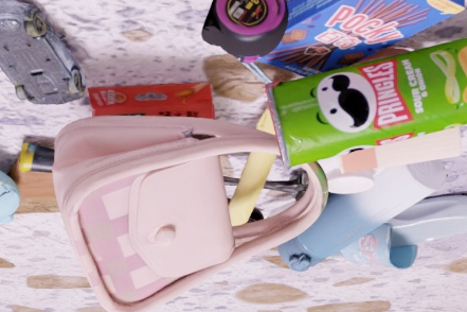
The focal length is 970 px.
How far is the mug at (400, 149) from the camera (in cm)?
84.4
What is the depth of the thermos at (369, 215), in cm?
105.6
